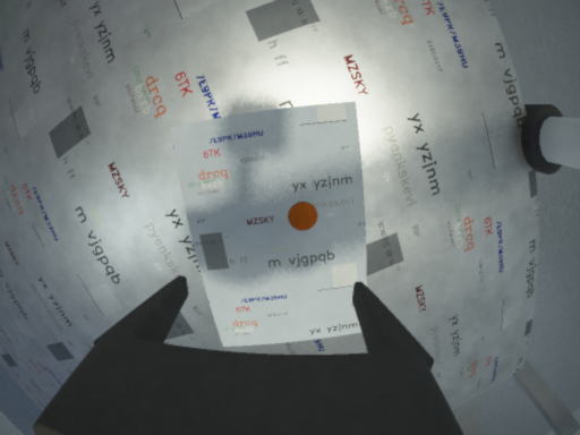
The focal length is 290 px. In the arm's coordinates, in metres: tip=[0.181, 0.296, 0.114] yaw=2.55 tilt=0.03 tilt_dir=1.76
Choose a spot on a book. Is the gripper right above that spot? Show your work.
Book: pixel (254, 229)
Where the gripper would land: (274, 234)
Gap right in the image ≈ -0.018 m
Gap up in the image ≈ 0.004 m
Image right, in the arm's axes = (cos(yaw), sin(yaw)) = (cos(2.55), sin(2.55)) = (-0.830, 0.558)
Image up, in the arm's axes = (-sin(yaw), cos(yaw)) = (-0.558, -0.830)
Move = gap right × image right + gap up × image up = -0.018 × (-0.830, 0.558) + 0.004 × (-0.558, -0.830) = (0.013, -0.013) m
Goal = tip + move = (0.181, 0.296) + (0.013, -0.013) = (0.194, 0.283) m
Length of the move = √(0.013² + (-0.013)²) = 0.018 m
Lined up (within 0.02 m)? 0.018 < 0.02, so yes
